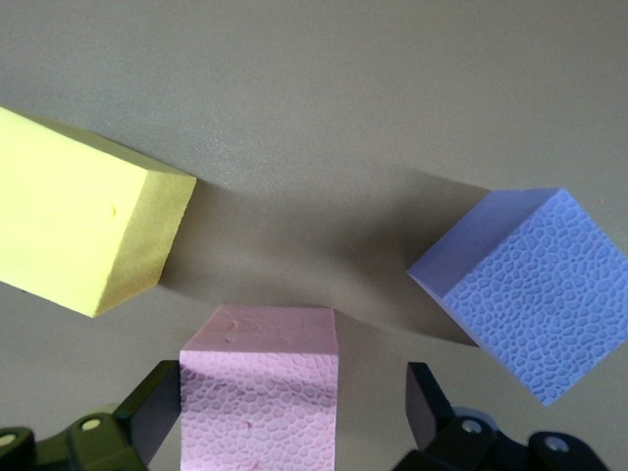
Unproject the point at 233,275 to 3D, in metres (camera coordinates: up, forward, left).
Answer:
(-0.019, 0.198, 0.044)

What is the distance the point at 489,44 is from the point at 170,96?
0.16 meters

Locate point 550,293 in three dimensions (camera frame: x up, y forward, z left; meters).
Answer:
(-0.020, 0.139, -0.086)

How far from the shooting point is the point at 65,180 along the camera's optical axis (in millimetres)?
134

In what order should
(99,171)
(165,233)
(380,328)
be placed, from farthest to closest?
(380,328) > (165,233) > (99,171)

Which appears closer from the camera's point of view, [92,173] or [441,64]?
[92,173]

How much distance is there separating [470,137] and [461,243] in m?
0.06

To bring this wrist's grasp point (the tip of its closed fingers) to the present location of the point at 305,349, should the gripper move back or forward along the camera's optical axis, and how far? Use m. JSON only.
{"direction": "back", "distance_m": 0.020}

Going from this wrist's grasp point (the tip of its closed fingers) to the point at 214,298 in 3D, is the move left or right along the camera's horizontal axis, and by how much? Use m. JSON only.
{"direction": "left", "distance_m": 0.044}

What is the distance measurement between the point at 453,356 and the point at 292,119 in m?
0.15

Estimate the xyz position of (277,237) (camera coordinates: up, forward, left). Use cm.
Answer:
(0.1, 19.6, 2.1)

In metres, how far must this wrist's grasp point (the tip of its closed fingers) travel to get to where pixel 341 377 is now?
0.05

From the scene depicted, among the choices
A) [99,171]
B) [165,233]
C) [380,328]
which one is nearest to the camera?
[99,171]

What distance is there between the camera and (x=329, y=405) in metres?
0.14

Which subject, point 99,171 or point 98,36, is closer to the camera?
point 99,171

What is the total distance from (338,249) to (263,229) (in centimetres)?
4.0

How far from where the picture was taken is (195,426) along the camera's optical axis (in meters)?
0.14

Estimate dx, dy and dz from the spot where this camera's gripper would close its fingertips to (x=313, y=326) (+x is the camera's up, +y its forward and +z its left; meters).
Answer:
(0.023, 0.007, -0.009)

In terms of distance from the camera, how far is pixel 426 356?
0.668 feet

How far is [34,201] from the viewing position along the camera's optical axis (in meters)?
0.14

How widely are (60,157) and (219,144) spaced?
0.242 ft

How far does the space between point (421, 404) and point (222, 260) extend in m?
0.12

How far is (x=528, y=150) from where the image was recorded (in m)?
0.19

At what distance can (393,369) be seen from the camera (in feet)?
0.67

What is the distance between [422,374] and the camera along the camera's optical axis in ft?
0.45

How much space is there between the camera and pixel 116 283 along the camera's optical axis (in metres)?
0.15
